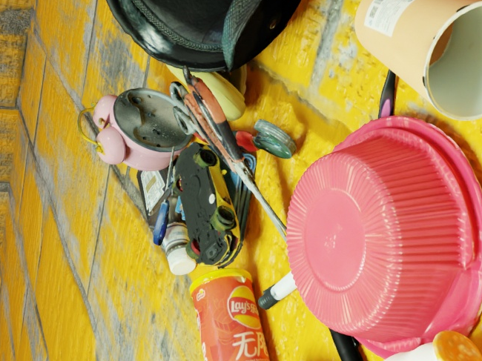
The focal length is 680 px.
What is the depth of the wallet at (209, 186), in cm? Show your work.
Opposite edges: (193, 143), (242, 240)
Actual size across the line of sight ~ 13.2 cm
Size in pixels = sqrt((242 - 193)**2 + (240 - 143)**2) = 109 px
Distance = focal length * actual size / size in pixels = 680 * 13.2 / 109 = 82.3 cm
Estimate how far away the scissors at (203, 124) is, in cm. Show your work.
Opposite edges: (190, 79), (235, 172)
Actual size across the line of sight ~ 12.3 cm
Size in pixels = sqrt((235 - 190)**2 + (172 - 79)**2) = 103 px
Distance = focal length * actual size / size in pixels = 680 * 12.3 / 103 = 81.2 cm
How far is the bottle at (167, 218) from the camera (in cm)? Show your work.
Opposite edges: (154, 170), (179, 275)
Actual size across the line of sight ~ 15.3 cm
Size in pixels = sqrt((179 - 154)**2 + (275 - 170)**2) = 108 px
Distance = focal length * actual size / size in pixels = 680 * 15.3 / 108 = 96.3 cm
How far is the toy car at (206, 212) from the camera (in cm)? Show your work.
Opposite edges: (200, 144), (224, 267)
Actual size across the line of sight ~ 14.1 cm
Size in pixels = sqrt((224 - 200)**2 + (267 - 144)**2) = 125 px
Distance = focal length * actual size / size in pixels = 680 * 14.1 / 125 = 76.7 cm
